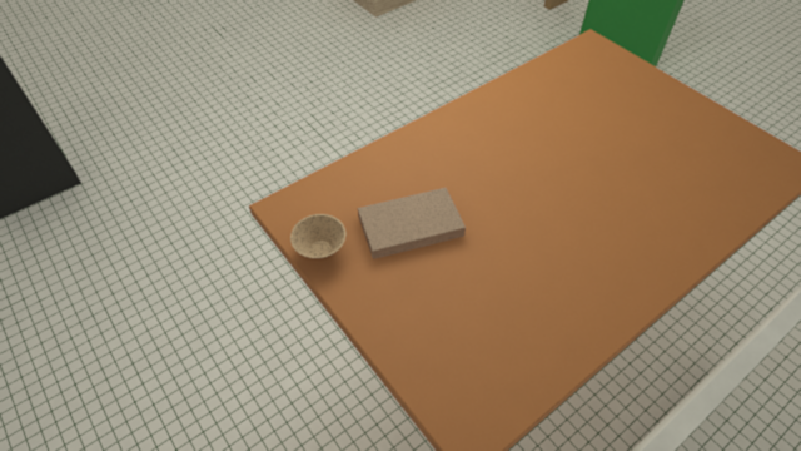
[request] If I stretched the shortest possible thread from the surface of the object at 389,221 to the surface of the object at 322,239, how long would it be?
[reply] 1.6 in
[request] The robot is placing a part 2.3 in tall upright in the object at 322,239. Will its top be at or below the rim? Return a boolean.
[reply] False
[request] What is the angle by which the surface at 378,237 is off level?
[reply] 0°
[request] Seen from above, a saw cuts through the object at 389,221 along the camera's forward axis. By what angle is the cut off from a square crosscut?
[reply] 17°
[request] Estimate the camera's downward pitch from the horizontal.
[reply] 51°
